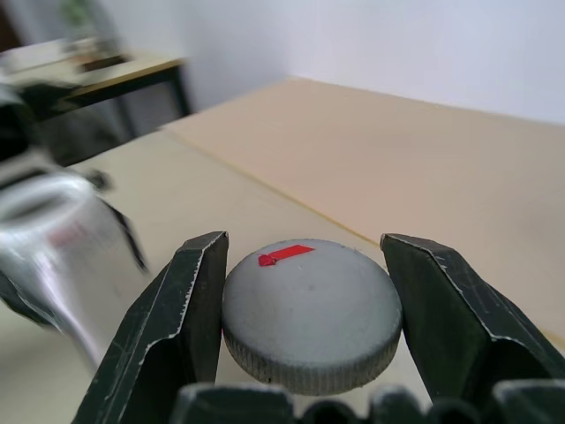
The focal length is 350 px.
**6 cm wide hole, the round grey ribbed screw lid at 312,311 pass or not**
yes

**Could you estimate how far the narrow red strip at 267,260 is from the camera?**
9.8 cm

